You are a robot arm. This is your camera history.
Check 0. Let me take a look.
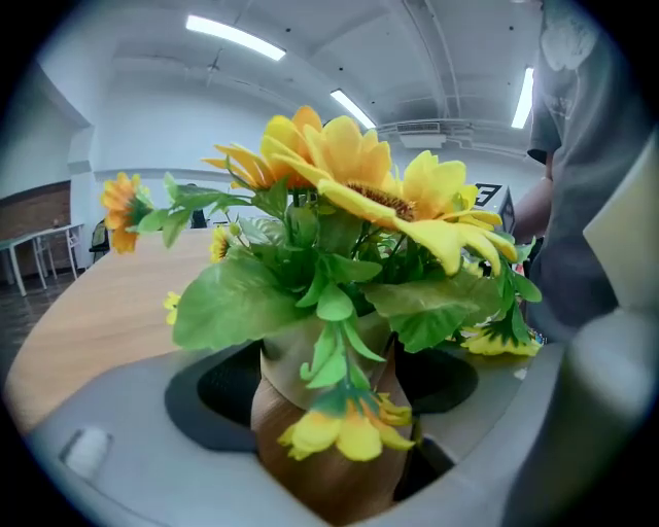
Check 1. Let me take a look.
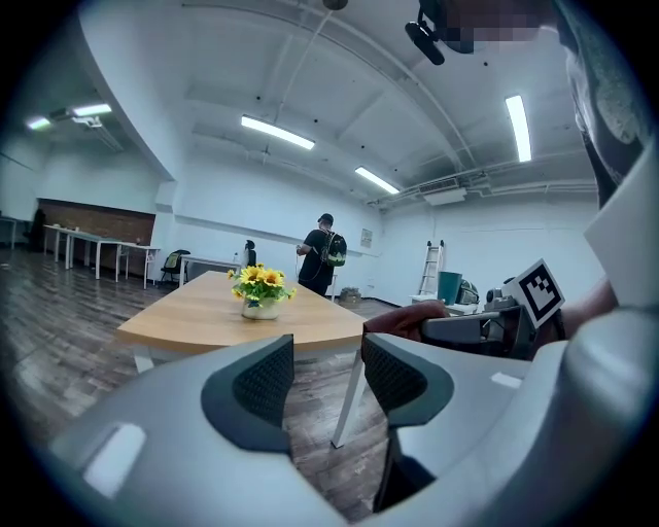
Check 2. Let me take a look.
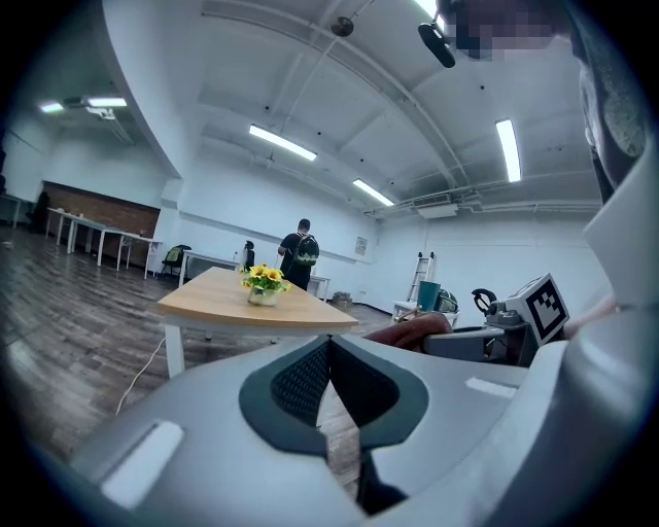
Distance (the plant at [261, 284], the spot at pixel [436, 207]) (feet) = 12.9
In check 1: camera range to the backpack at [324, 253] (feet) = 5.9
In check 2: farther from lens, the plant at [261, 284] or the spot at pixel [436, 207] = spot at pixel [436, 207]
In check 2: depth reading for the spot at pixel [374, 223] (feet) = 17.5
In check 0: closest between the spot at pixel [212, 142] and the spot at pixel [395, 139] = spot at pixel [212, 142]
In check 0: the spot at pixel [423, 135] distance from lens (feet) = 7.7
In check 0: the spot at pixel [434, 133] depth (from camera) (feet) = 7.2
